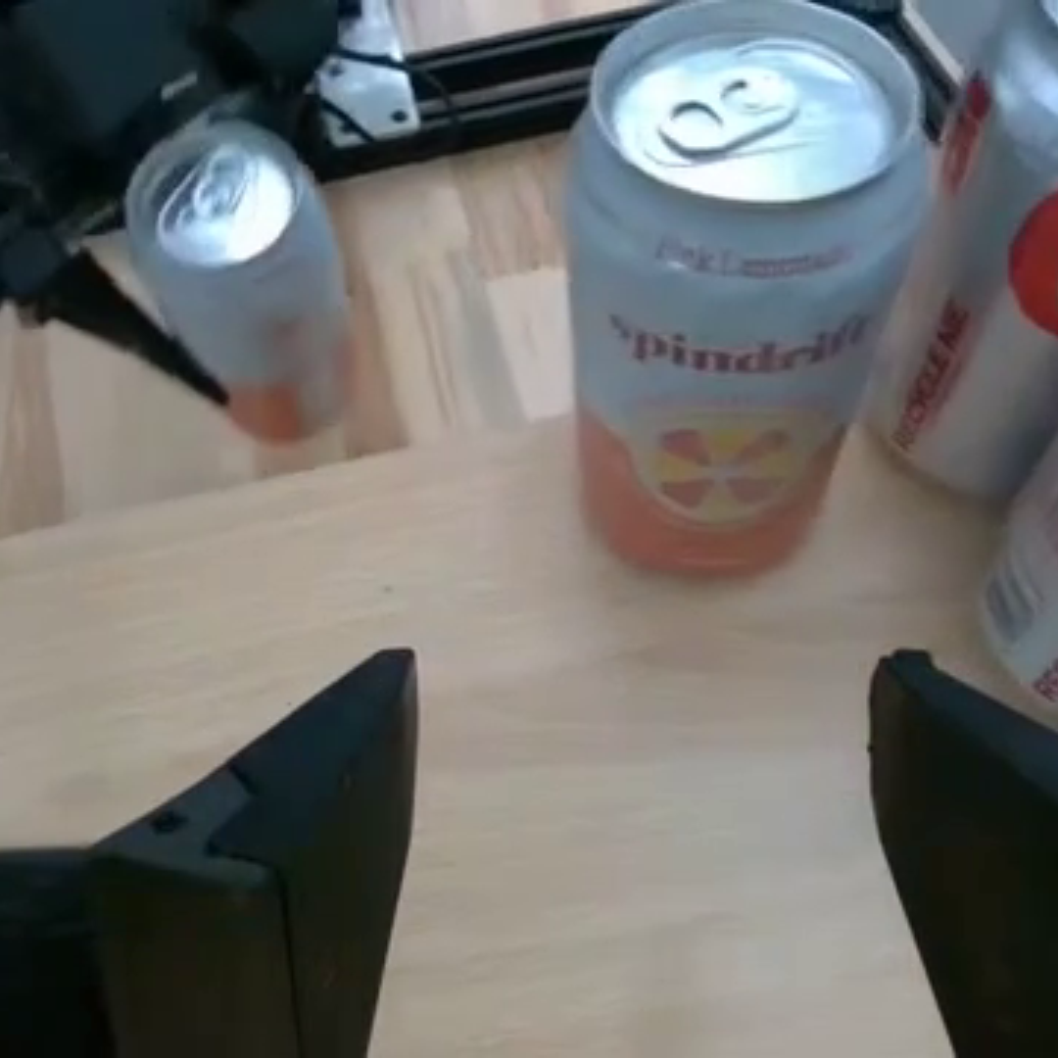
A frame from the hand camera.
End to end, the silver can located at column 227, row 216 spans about 4.8 inches.
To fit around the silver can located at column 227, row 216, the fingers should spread 2.4 inches.
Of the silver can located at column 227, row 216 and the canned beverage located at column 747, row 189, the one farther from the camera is the silver can.
